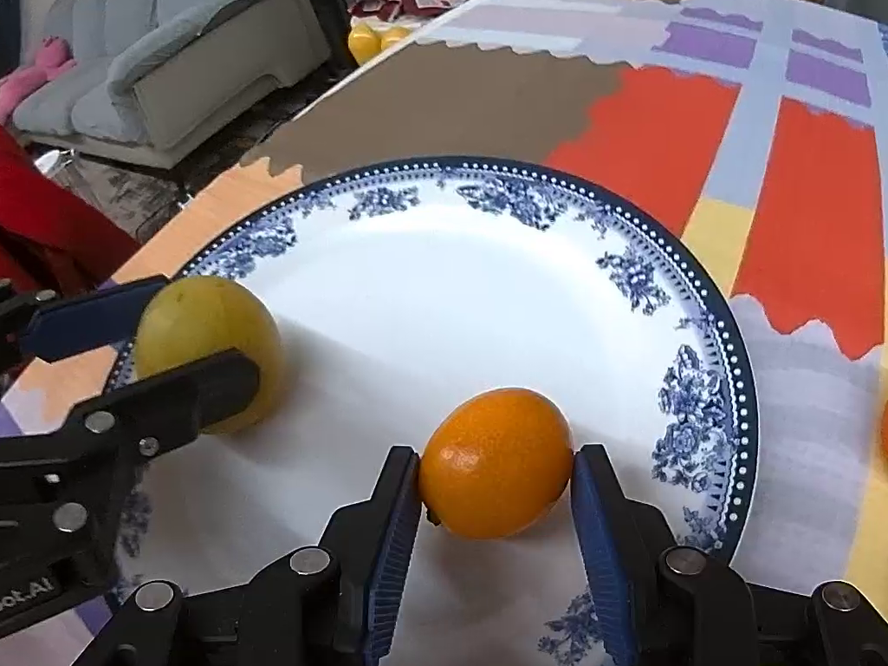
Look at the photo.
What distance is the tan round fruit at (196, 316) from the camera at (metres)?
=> 0.129
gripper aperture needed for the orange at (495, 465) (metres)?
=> 0.036
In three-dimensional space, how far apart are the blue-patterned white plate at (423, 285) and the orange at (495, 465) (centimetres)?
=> 9.5
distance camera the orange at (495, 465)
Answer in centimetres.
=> 10.7
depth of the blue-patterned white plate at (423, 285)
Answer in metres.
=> 0.189
